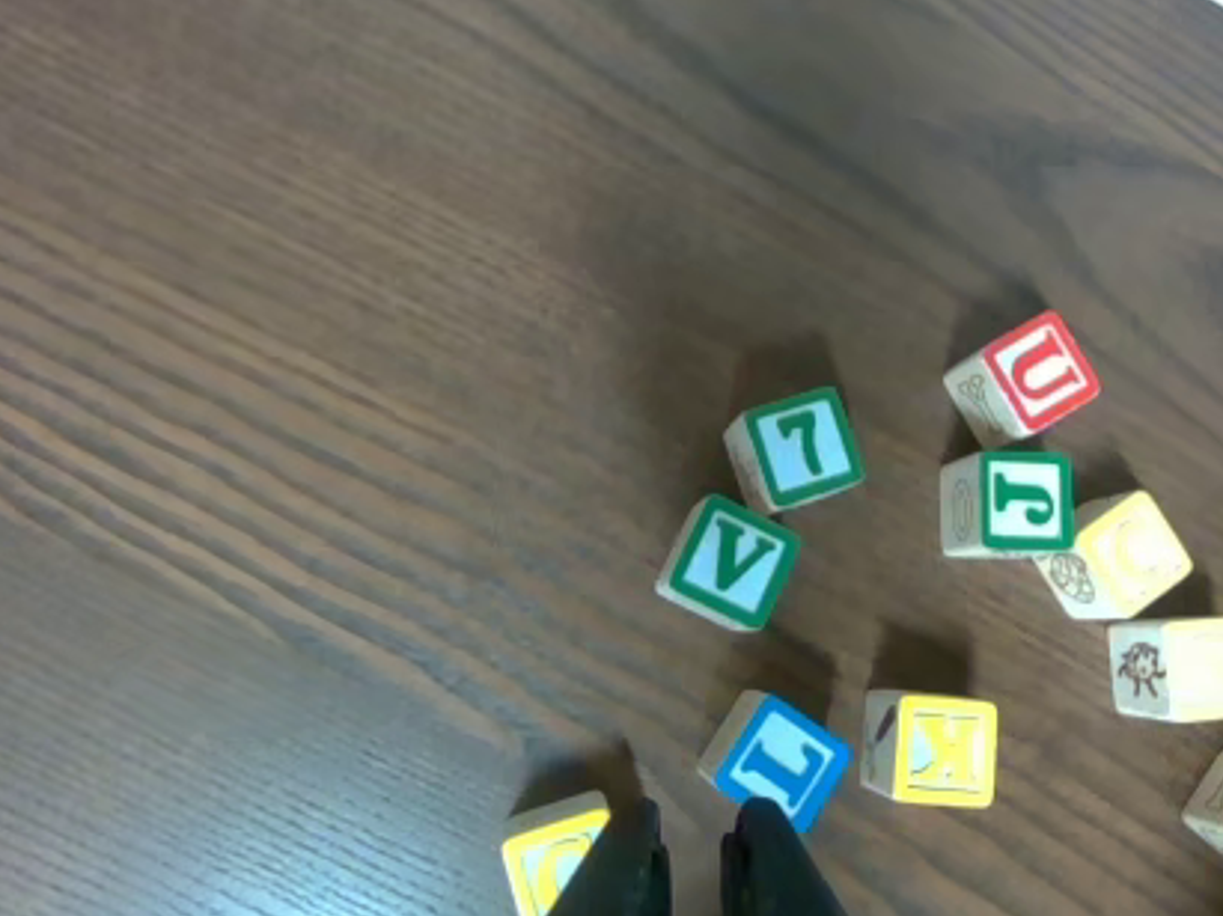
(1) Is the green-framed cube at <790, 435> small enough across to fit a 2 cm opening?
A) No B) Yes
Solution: A)
